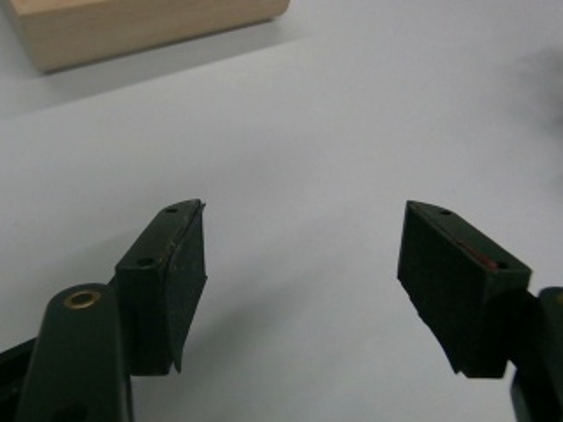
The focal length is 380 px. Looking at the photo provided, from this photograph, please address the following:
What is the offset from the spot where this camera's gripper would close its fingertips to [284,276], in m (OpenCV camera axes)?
(-0.004, 0.017, 0.028)

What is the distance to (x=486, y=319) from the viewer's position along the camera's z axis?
0.071 m

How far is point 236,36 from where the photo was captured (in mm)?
190

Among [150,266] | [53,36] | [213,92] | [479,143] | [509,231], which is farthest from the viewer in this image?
[479,143]

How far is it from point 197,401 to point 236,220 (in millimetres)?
63

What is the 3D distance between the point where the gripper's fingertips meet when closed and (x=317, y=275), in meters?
0.038

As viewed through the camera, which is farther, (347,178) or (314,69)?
(314,69)

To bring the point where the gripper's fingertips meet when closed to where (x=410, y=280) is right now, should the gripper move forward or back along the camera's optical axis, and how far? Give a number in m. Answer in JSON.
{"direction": "back", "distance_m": 0.019}

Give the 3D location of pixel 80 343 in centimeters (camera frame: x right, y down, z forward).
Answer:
(-2.9, 1.9, 5.3)

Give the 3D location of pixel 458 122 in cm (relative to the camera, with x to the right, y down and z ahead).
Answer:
(9.8, -5.0, 21.7)

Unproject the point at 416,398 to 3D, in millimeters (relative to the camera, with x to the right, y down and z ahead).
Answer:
(48, 67, 139)

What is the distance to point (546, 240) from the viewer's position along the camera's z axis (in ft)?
0.653

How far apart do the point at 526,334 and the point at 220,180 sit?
0.370 ft

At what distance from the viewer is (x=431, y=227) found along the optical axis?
0.279 ft

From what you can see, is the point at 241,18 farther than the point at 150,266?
Yes

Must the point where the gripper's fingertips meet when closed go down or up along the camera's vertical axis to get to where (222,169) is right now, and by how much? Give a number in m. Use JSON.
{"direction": "up", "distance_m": 0.024}

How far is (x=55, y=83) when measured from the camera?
0.146 meters

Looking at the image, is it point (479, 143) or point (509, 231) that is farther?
point (479, 143)

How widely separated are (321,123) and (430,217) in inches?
4.14

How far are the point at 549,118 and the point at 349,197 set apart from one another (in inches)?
6.54

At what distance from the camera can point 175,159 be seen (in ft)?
0.489

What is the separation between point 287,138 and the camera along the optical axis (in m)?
0.172

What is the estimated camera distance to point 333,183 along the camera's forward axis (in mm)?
169

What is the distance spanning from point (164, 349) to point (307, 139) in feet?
0.413

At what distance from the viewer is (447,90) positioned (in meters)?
0.225

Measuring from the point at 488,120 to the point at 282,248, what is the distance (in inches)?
6.21

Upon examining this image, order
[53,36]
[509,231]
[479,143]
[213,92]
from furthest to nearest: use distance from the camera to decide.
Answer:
[479,143] > [509,231] > [213,92] > [53,36]
